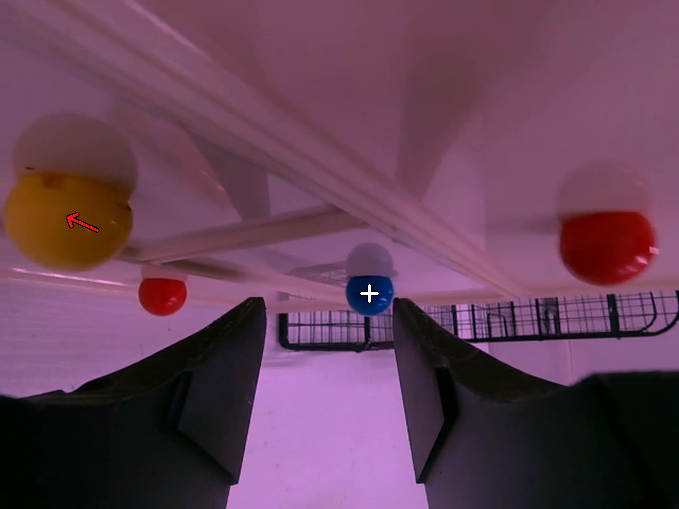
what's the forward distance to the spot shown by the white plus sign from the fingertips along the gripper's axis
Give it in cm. Approximately 0.8 centimeters.
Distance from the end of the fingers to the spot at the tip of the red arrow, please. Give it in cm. About 9.3 centimeters.
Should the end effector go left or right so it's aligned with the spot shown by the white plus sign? Right.
